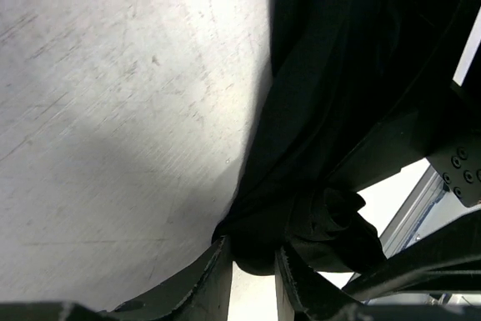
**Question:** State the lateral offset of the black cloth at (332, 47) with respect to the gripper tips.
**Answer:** 1.3 inches to the right

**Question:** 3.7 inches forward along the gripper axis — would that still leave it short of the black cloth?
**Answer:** no

